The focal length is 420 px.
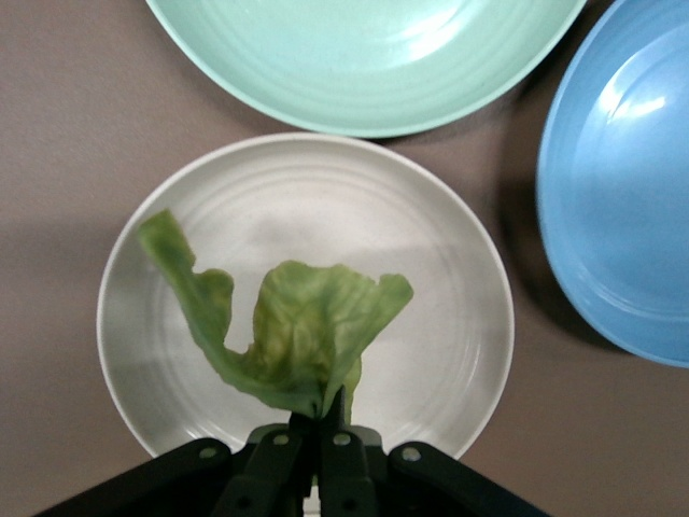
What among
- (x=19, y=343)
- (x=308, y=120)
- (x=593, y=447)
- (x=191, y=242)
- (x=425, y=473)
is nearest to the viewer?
(x=425, y=473)

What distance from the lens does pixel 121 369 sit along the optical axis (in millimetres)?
200

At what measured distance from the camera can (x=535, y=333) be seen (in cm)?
22.4

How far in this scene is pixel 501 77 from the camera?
0.172 metres

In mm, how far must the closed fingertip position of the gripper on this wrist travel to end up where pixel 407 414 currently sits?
76

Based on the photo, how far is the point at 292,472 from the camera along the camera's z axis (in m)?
0.107

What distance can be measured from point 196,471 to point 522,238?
17.8cm

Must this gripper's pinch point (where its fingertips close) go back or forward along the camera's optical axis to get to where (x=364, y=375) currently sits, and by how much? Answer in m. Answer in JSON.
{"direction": "forward", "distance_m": 0.056}

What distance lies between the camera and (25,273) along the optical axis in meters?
0.209

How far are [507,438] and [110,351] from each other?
21.8 centimetres

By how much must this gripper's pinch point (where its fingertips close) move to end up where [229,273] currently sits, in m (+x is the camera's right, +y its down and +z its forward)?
(-0.048, -0.057, 0.041)

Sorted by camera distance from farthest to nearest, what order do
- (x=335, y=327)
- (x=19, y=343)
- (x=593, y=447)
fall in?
(x=593, y=447)
(x=19, y=343)
(x=335, y=327)

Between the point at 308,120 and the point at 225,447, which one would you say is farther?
the point at 308,120

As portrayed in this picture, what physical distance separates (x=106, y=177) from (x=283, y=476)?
0.169 meters

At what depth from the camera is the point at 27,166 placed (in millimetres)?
197

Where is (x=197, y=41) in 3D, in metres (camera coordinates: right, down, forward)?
(-0.060, -0.088, 0.165)

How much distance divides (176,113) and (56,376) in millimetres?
155

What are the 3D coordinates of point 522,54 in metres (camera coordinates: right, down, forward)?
(0.072, -0.086, 0.170)

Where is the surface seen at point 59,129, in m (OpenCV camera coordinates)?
(-0.135, -0.062, 0.194)

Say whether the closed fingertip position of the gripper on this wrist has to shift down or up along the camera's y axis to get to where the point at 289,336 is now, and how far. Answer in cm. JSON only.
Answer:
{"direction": "up", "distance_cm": 3.9}

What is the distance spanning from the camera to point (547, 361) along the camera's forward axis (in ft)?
0.751

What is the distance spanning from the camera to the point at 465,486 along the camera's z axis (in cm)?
9.8

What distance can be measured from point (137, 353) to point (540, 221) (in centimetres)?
19.9

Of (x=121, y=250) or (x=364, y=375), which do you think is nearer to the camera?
(x=121, y=250)

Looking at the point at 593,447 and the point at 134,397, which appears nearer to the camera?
the point at 134,397

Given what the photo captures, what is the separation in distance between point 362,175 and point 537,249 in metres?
0.099

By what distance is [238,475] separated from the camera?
107 mm
